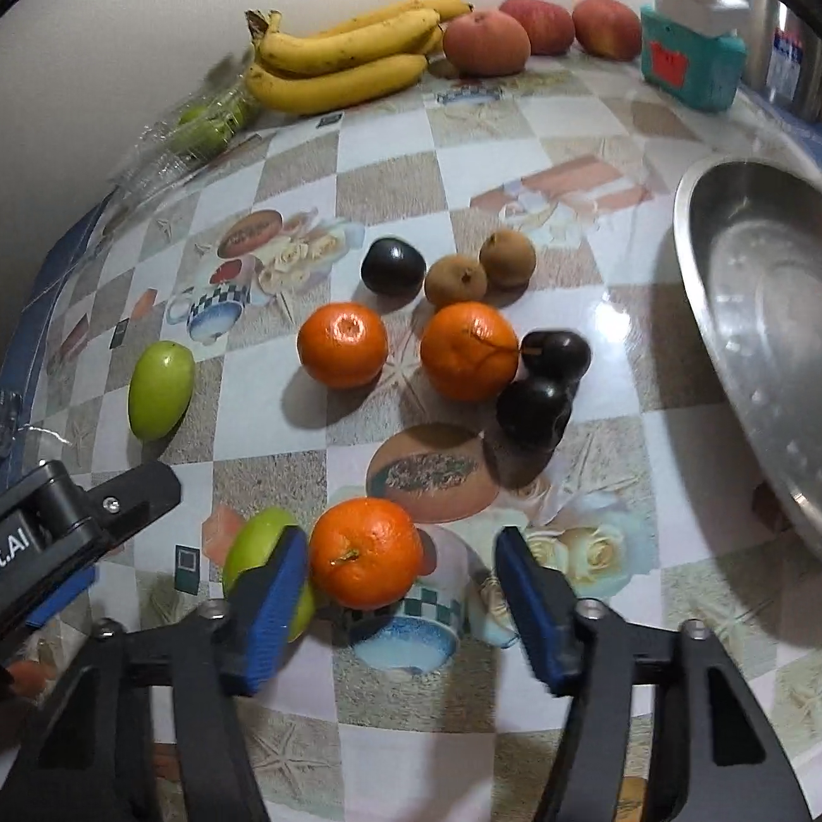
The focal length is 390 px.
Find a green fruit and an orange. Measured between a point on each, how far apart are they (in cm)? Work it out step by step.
Green fruit: at (162, 380), depth ~ 18.4 cm
Orange: at (468, 343), depth ~ 13.7 cm
Offset in the image plane ~ 15.5 cm
Depth offset = 18.4 - 13.7 = 4.7 cm
Distance = sqrt(offset in the image plane**2 + depth offset**2) = sqrt(15.5**2 + 4.7**2) = 16.2 cm
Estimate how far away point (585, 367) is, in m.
0.139
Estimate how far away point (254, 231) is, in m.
0.229
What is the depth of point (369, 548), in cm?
13.1
